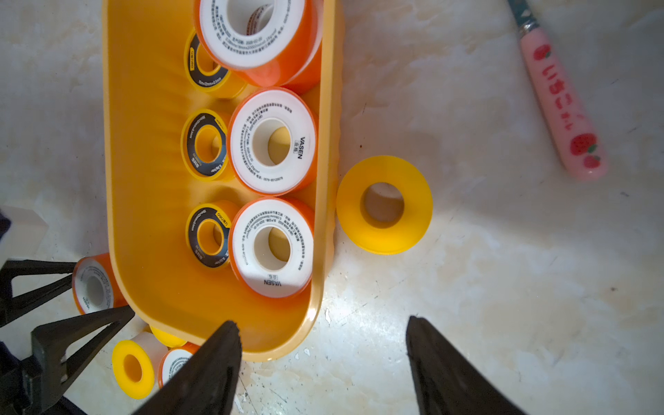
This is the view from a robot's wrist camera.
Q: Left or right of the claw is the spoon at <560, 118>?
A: I'm going with right.
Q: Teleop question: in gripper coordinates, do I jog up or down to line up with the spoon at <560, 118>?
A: For pointing at the spoon at <560, 118>, the required vertical shift in the end effector's frame is up.
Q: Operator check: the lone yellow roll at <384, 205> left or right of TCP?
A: Right, that's it.
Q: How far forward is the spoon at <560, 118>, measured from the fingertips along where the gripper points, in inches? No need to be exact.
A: Close to 3 inches.
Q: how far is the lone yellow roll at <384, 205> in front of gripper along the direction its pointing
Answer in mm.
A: The lone yellow roll at <384, 205> is 88 millimetres ahead.
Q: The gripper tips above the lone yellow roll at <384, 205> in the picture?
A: No.
